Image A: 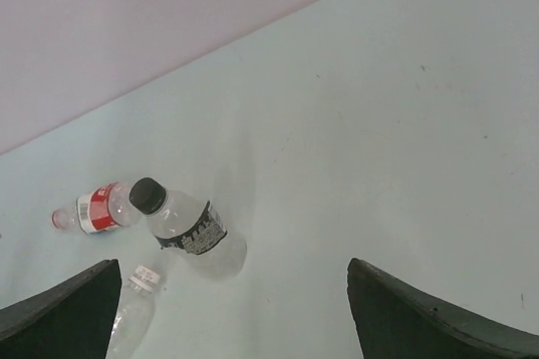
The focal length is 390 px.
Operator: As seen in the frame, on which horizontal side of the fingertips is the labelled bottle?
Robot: left
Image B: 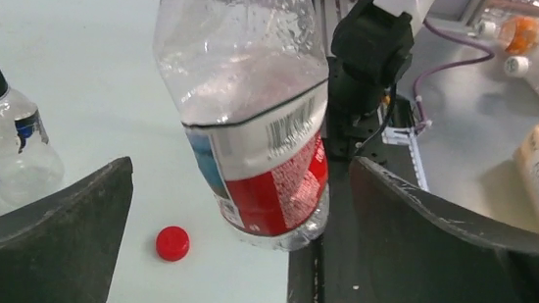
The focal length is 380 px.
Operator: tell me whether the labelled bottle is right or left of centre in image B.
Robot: left
